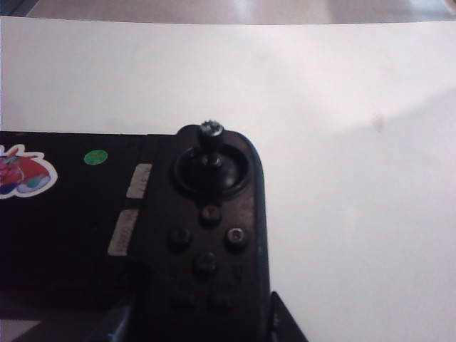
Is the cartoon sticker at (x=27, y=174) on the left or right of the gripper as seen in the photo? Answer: left
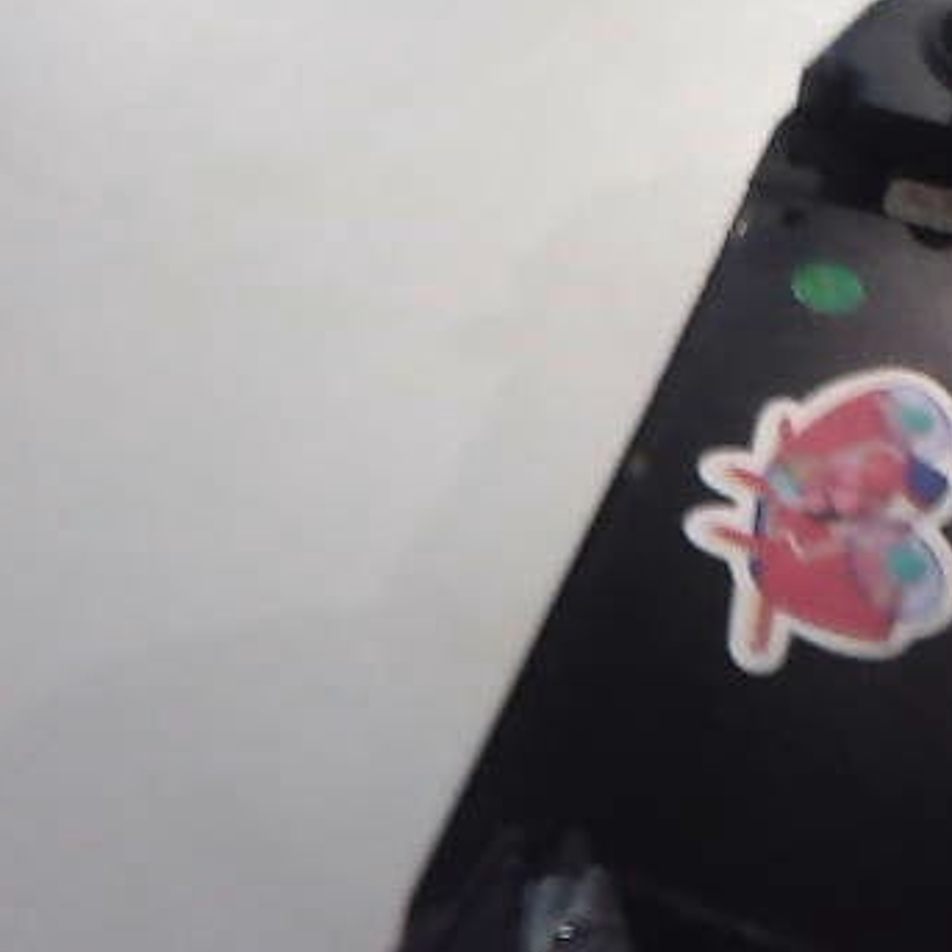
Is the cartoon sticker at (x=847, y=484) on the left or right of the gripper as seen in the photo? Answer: right
